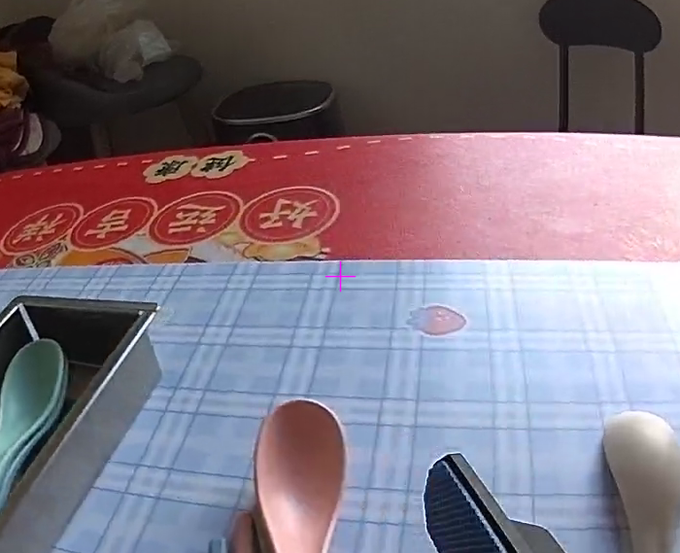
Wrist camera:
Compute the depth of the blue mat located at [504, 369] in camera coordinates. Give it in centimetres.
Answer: Along the camera's viewing axis, the blue mat located at [504, 369] is 27.8cm out.
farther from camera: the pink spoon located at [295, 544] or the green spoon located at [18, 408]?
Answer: Of the pink spoon located at [295, 544] and the green spoon located at [18, 408], the more distant from the viewpoint is the green spoon.
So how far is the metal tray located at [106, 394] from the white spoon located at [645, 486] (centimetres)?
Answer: The straight-line distance between the metal tray located at [106, 394] and the white spoon located at [645, 486] is 22.6cm.
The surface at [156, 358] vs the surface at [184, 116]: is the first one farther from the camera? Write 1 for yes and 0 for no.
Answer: 0
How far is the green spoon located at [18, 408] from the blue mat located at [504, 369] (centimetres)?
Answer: The direct distance between the green spoon located at [18, 408] and the blue mat located at [504, 369] works out to 23.5cm.
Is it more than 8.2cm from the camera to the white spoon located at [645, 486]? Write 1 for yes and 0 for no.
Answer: 1
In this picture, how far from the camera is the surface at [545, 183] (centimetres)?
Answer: The surface at [545, 183] appears at a camera distance of 43.0cm.
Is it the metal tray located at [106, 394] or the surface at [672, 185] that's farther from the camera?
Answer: Of the two, the metal tray located at [106, 394] and the surface at [672, 185], the farther is the surface at [672, 185].
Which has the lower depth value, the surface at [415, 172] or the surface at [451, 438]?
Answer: Out of the surface at [415, 172] and the surface at [451, 438], closest to the camera is the surface at [451, 438].
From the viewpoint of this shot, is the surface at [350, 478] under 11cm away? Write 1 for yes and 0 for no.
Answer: 0
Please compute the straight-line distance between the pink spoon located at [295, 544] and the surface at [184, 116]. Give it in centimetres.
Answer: As the crow flies, the pink spoon located at [295, 544] to the surface at [184, 116] is 114.1cm.
